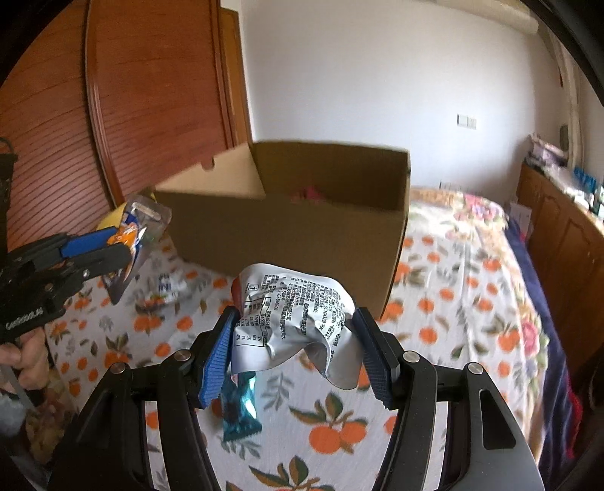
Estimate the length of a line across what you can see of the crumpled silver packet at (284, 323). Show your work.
Real size ≈ 5.3 cm
Endpoints: (240, 317), (356, 334)
Size in the image = √((356 − 240)² + (334 − 317)²) = 117 px
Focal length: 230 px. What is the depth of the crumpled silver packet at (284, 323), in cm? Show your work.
Distance from the camera = focal length × real size / size in the image = 230 × 5.3 / 117 = 10.4 cm
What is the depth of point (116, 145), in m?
0.589
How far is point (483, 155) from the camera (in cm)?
131.3
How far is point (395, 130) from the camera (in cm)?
158.3
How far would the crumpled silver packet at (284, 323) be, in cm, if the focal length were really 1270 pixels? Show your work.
Distance from the camera = focal length × real size / size in the image = 1270 × 5.3 / 117 = 57.5 cm
